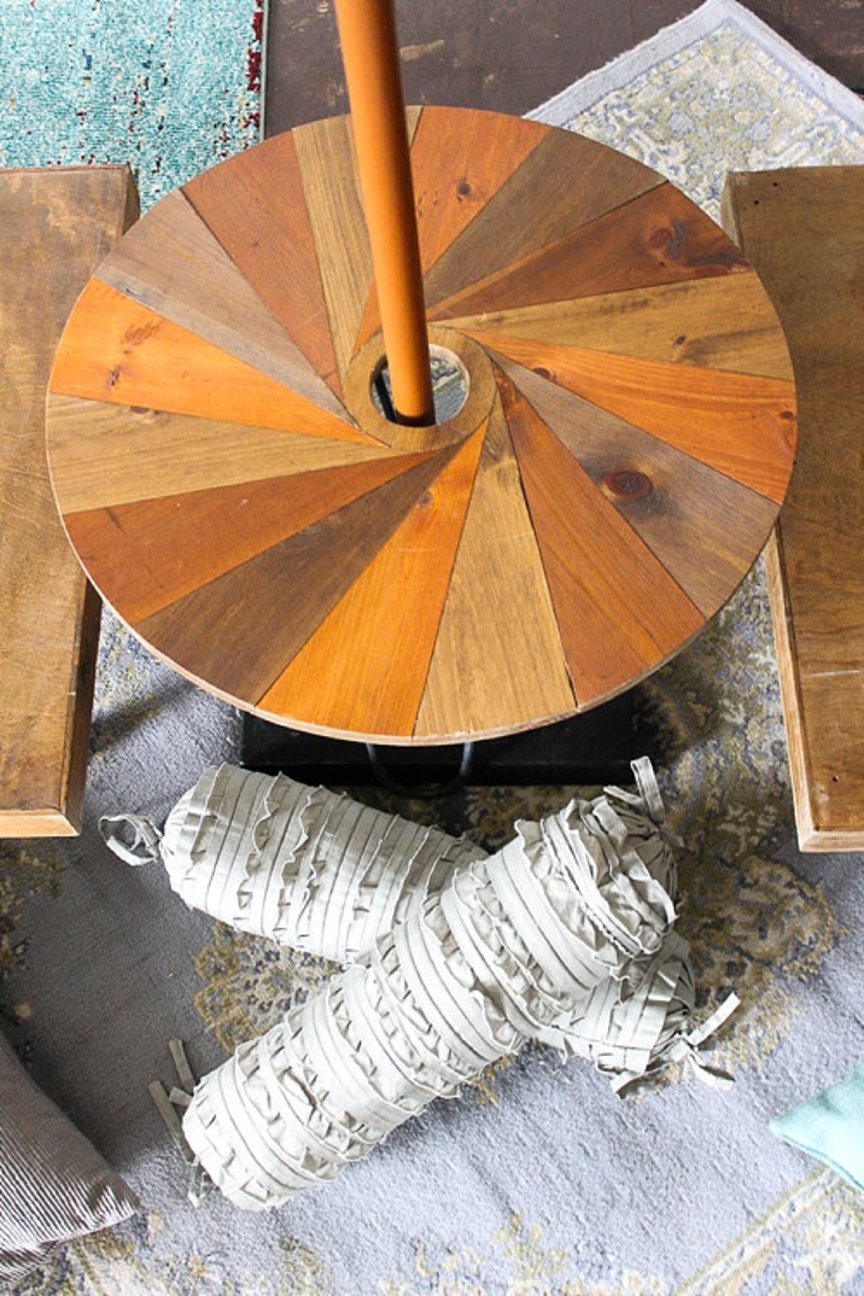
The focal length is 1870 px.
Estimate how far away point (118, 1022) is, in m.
2.188
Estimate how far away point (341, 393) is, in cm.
180.3
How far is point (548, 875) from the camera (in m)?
1.905
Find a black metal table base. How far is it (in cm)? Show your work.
Position in the image: (458, 762)
Endpoints: (244, 762), (641, 752)
Apparent size = sqrt((641 - 244)^2 + (762 - 752)^2) = 397 px
Real size: about 47.0 cm
Depth = focal length * real size / apparent size = 1870 * 47.0 / 397 = 221.4 cm
